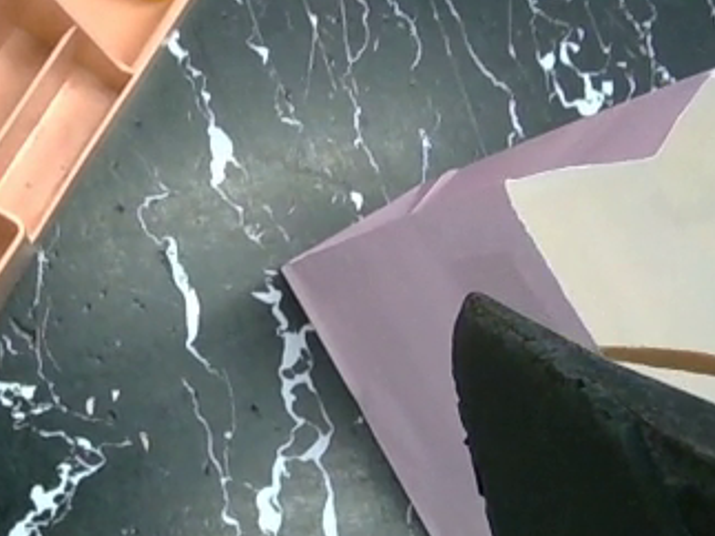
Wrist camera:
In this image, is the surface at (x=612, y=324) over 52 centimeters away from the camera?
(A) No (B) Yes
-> A
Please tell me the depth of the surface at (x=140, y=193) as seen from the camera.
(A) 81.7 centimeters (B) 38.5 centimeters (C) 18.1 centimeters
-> B
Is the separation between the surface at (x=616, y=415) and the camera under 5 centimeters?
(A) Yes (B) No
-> B
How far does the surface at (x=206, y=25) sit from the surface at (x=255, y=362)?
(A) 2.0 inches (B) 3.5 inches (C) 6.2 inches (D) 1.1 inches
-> C
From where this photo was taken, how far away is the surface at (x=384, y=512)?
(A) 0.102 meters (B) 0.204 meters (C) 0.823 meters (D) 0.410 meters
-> D
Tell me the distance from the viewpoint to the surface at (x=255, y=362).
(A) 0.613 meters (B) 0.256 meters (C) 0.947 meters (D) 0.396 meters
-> D
